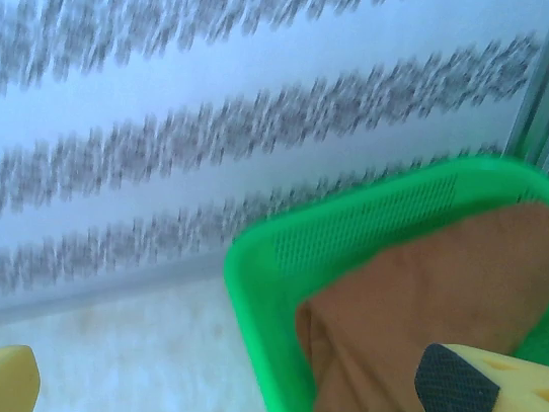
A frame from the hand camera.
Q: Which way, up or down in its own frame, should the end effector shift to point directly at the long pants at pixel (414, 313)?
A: Go down.
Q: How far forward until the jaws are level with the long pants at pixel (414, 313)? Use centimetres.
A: The long pants at pixel (414, 313): 20.9 cm.
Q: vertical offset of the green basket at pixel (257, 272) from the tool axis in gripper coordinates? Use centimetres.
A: It's 18.9 cm down.
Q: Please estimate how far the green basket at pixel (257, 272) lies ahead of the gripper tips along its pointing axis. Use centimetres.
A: Approx. 31.8 cm.
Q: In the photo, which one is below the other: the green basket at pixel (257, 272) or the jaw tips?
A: In the photo, the jaw tips are below the green basket at pixel (257, 272).
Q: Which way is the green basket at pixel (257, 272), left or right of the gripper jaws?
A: Right for the green basket at pixel (257, 272).
